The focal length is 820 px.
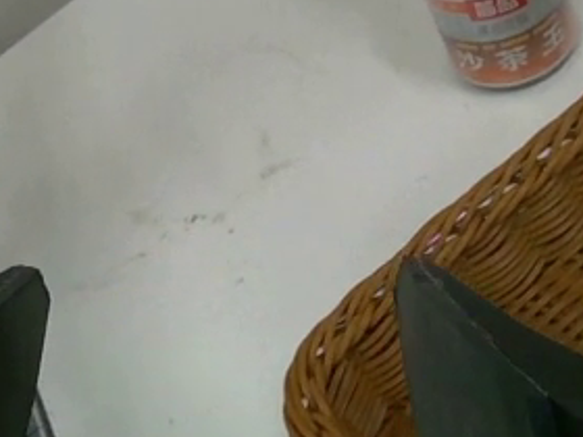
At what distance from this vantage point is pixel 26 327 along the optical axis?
135mm

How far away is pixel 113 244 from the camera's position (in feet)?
1.486

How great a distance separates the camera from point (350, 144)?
0.420 m

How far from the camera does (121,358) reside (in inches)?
15.96

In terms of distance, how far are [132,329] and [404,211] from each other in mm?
148

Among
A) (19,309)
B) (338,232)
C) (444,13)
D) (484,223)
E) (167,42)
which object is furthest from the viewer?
(167,42)

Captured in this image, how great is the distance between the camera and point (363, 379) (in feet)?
0.989

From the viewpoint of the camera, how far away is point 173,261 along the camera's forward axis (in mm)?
427

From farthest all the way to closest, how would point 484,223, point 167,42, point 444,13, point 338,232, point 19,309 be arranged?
point 167,42
point 338,232
point 444,13
point 484,223
point 19,309

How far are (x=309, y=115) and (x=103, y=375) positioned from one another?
17.3cm

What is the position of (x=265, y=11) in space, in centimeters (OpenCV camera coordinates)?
(-1.7, -13.1, 51.2)

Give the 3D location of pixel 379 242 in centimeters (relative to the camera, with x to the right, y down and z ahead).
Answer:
(4.0, 1.1, 38.1)

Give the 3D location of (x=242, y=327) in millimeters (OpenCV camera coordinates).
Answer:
(-23, 51, 386)

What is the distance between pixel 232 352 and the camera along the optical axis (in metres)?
0.381

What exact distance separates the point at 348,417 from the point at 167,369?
0.123 meters

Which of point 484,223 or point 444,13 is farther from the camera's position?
point 444,13

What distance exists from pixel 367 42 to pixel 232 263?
0.148 m

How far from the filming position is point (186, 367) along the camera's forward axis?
1.271 ft

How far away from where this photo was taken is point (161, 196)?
45.8 cm

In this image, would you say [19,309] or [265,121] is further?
[265,121]

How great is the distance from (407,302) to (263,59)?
1.194 feet

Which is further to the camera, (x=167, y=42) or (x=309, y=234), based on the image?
(x=167, y=42)

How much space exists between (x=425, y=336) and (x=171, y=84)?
0.407 metres
